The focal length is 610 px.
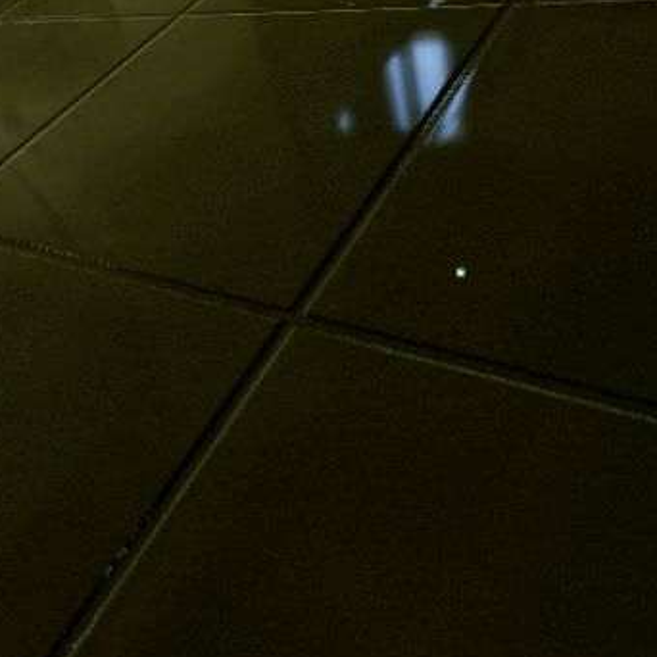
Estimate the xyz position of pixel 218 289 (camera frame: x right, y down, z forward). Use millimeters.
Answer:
(-91, -31, 499)

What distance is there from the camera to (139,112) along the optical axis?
29.7 inches

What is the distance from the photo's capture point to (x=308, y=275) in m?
0.49

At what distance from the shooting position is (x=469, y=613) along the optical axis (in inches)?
11.7

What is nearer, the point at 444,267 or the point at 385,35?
the point at 444,267

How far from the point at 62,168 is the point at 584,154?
551mm

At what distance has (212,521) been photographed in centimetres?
36

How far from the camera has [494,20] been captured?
700mm

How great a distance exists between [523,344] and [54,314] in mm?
385

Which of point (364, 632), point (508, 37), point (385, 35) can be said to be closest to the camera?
point (364, 632)

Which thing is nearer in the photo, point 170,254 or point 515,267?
point 515,267

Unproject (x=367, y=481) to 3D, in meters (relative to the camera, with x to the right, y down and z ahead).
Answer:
(0.02, 0.09, 0.36)

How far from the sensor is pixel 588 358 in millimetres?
382

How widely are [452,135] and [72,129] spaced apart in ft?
1.59

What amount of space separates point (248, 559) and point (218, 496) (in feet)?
0.15

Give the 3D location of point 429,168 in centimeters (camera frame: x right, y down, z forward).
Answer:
(9, -14, 55)

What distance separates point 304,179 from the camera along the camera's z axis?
576 millimetres

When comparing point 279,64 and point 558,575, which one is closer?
point 558,575

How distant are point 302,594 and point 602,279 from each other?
11.0 inches

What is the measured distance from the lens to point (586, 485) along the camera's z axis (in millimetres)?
329

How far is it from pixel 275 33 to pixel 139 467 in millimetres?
638

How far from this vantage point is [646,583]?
29 cm

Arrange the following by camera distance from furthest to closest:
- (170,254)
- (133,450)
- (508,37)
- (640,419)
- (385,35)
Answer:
(385,35) > (508,37) > (170,254) > (133,450) > (640,419)
